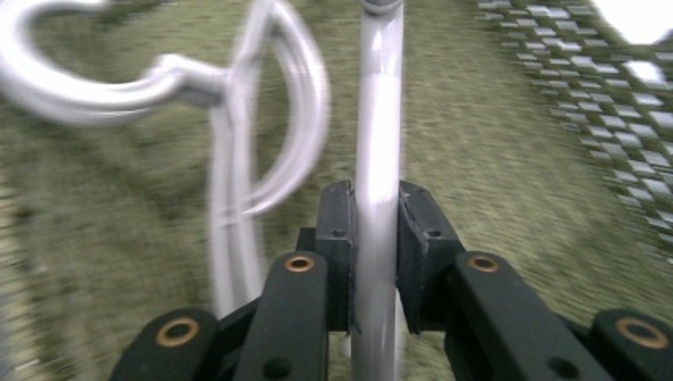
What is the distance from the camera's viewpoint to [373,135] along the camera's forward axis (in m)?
0.097

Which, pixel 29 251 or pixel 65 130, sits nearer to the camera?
pixel 29 251

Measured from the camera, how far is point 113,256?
14.0cm

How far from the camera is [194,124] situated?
228 millimetres

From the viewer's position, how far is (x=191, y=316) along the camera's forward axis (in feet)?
0.199

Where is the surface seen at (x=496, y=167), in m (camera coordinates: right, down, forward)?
(0.101, -0.014, 0.217)

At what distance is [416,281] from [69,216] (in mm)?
125

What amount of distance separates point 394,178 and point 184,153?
17.1cm

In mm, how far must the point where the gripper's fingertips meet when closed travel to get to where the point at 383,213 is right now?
18

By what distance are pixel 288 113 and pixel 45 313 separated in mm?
166

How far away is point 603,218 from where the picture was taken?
206 millimetres

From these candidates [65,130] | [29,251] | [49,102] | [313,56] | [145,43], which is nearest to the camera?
[29,251]

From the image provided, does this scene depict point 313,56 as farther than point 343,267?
Yes

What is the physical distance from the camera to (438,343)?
18.9cm

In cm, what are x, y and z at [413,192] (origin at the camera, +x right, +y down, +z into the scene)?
(2.2, 0.1, 10.2)

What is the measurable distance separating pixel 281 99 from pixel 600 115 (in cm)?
19.1

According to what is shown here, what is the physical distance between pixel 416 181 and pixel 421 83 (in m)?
0.071

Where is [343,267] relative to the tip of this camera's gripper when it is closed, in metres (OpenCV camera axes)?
(-0.008, 0.010, -0.036)

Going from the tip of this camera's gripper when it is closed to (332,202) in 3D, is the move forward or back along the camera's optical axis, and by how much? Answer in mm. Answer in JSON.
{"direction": "back", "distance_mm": 18}

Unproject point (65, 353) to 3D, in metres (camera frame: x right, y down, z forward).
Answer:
(-0.078, 0.047, 0.098)

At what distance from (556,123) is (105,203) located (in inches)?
10.24

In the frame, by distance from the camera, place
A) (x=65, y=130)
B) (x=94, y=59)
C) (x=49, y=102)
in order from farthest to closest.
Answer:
1. (x=94, y=59)
2. (x=65, y=130)
3. (x=49, y=102)

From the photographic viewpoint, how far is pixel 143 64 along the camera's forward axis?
0.243 metres

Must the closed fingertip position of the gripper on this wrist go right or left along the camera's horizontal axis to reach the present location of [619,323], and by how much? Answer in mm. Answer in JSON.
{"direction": "right", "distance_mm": 37}

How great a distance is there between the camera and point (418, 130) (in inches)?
8.89

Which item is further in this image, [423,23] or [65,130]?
[423,23]

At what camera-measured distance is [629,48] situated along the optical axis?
16.1 centimetres
